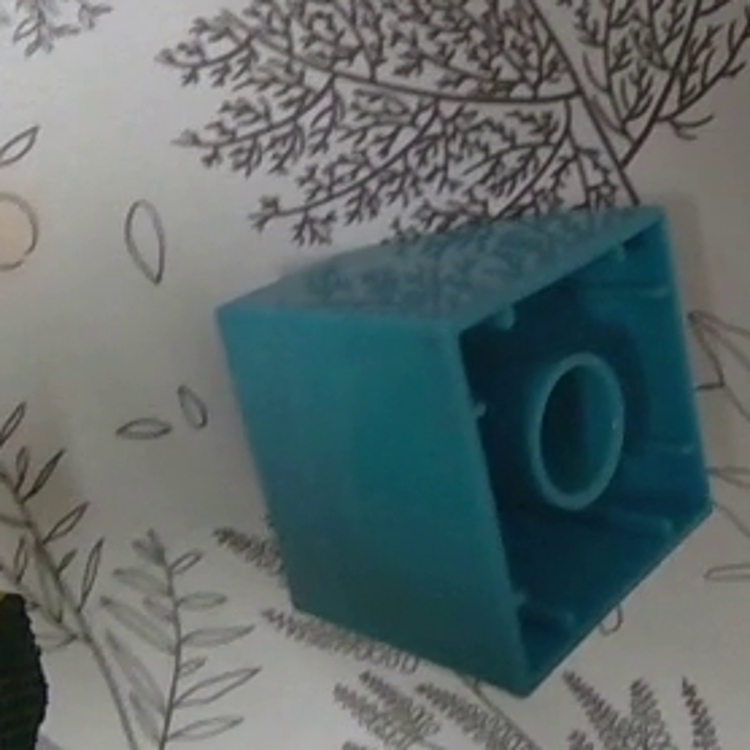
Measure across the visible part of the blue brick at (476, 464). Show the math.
True size: about 4.2 cm
Edge pixels: (264, 504), (696, 423)
Apparent size = sqrt((696 - 264)^2 + (504 - 423)^2) = 440 px
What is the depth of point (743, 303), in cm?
11.0
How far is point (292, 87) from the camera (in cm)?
10.3
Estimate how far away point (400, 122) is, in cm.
10.4
